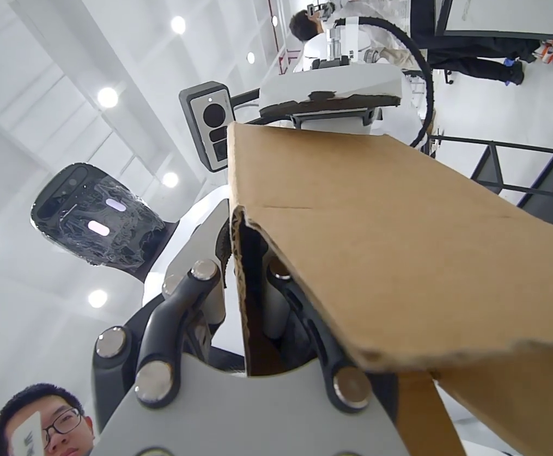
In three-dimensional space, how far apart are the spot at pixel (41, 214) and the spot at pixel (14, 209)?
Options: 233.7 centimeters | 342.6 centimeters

342.6 centimeters

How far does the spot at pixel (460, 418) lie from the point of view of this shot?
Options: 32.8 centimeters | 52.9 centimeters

32.8 centimeters

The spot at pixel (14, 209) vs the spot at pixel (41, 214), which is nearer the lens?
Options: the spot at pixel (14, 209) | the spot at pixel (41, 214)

the spot at pixel (41, 214)

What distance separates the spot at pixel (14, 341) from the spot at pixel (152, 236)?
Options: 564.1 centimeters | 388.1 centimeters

388.1 centimeters

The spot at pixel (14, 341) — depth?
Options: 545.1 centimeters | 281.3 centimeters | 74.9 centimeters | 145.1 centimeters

281.3 centimeters

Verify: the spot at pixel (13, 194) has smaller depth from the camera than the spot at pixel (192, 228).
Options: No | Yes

No

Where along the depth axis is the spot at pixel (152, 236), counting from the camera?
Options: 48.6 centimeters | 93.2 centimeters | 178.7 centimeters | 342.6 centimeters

48.6 centimeters

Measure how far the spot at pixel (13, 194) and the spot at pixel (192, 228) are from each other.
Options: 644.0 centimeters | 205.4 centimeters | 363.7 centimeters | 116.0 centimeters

363.7 centimeters

